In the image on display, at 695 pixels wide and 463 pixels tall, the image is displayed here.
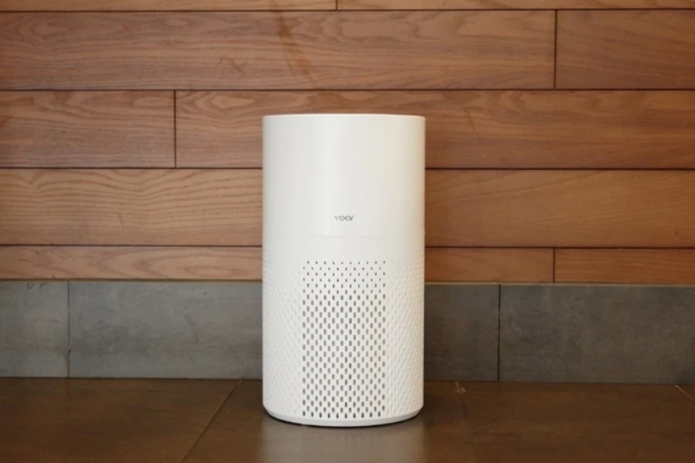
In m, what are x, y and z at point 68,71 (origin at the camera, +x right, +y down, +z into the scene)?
(-0.70, -0.40, 2.55)

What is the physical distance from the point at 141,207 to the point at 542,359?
108 cm

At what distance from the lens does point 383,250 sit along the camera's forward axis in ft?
6.95

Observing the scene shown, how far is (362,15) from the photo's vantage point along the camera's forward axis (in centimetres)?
251

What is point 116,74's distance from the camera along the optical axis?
8.34 ft

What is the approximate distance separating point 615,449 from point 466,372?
63 cm

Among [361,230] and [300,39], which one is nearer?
[361,230]

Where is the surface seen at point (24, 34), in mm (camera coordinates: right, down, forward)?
(-809, -494, 2543)

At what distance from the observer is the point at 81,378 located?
8.45 ft

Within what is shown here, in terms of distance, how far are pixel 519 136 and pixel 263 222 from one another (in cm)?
72

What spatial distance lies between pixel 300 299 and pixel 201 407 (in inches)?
15.0

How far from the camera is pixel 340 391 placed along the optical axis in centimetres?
212

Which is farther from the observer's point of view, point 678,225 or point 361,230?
point 678,225

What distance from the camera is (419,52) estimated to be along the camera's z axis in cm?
251

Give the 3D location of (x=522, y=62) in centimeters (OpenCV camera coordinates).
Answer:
(43, -42, 251)

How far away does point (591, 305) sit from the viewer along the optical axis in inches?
99.5

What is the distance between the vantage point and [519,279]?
8.36 feet

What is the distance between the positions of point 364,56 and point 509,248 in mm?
599

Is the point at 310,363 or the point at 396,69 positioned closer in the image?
the point at 310,363

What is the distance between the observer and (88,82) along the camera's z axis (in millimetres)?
2549

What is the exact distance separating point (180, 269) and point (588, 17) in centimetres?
119
